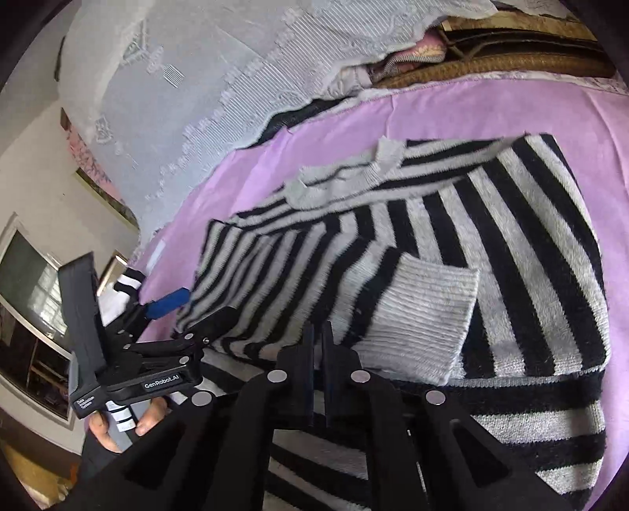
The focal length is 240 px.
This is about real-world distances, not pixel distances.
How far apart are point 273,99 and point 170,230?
1.465 ft

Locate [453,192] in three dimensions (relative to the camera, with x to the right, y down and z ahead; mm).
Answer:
(97, -53, 147)

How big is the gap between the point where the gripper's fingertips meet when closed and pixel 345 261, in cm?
5.4

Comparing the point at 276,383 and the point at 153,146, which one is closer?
the point at 276,383

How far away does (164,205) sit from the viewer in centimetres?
79.5

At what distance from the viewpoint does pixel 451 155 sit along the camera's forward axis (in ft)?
0.570

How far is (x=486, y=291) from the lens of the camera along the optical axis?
0.102m

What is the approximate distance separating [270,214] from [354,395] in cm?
26.5

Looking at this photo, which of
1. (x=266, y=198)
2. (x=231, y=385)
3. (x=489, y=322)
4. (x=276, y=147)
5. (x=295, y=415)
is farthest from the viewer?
(x=276, y=147)

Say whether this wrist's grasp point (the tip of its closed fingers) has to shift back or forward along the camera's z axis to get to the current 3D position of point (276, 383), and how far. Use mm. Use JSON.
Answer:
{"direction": "back", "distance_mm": 57}

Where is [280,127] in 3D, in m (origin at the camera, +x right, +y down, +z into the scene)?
(-0.088, -0.339, 0.514)

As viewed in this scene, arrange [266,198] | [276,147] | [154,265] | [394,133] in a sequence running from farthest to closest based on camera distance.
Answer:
[154,265] → [276,147] → [266,198] → [394,133]

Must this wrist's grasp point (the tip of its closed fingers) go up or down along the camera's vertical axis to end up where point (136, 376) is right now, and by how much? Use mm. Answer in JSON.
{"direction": "down", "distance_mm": 33}

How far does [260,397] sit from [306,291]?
0.103 meters

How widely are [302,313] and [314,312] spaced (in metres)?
0.010

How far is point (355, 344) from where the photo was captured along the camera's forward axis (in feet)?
0.409

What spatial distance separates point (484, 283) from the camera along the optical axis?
10.4 centimetres

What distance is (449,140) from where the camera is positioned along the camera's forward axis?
0.180 meters

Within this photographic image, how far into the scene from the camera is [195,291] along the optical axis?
275mm

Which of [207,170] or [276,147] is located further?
[207,170]

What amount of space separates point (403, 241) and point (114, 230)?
193.2 cm

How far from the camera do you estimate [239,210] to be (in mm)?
359

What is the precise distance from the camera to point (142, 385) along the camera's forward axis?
11.4 cm

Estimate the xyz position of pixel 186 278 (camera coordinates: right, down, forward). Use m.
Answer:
(-0.215, 0.019, 0.361)

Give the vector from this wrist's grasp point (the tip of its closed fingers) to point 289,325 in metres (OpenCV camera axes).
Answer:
(-0.018, 0.002, 0.026)

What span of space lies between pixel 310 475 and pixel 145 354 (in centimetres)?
13.4
